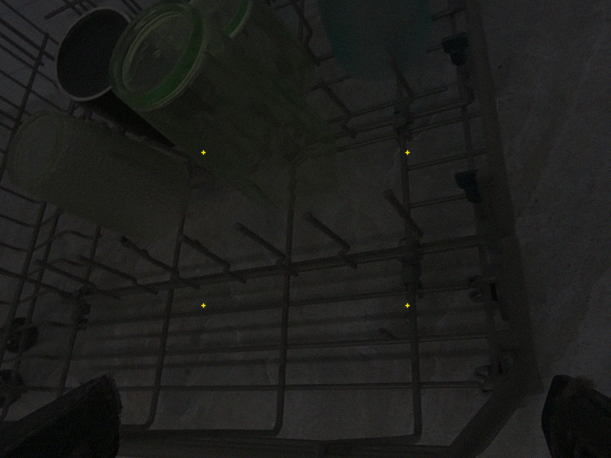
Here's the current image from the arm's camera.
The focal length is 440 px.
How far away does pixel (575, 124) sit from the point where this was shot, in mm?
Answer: approx. 292 mm
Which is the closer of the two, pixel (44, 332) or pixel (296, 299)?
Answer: pixel (296, 299)
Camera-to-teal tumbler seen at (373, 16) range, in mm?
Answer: approx. 272 mm
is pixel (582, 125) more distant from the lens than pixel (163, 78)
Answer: yes
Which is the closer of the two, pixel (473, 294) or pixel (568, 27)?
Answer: pixel (473, 294)
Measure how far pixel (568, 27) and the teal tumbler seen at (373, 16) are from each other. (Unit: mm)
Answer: approx. 164 mm
